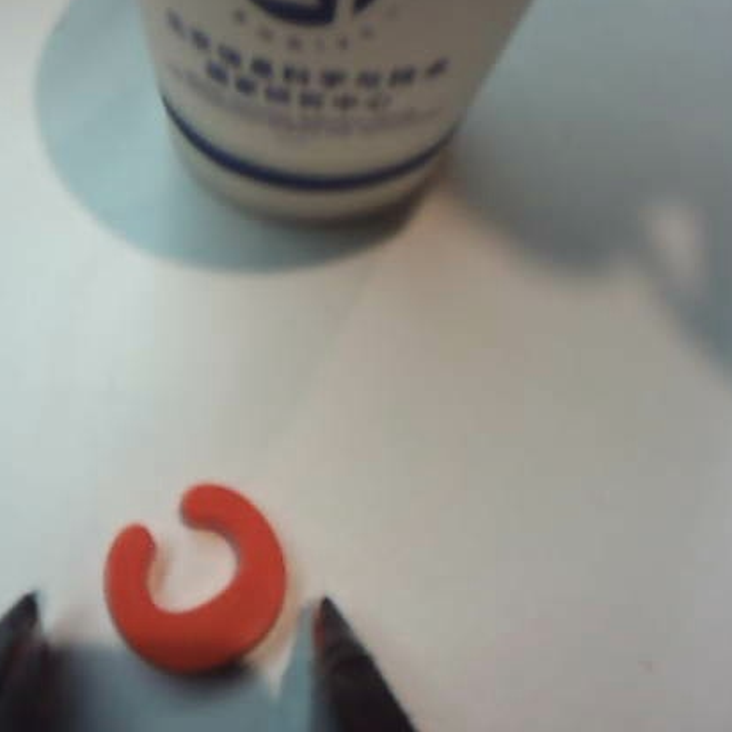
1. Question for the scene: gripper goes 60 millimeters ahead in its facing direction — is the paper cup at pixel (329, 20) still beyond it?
no
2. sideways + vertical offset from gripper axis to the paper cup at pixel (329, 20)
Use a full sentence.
The sideways and vertical offset from the gripper's axis to the paper cup at pixel (329, 20) is 1.7 centimeters to the right and 6.4 centimeters up.
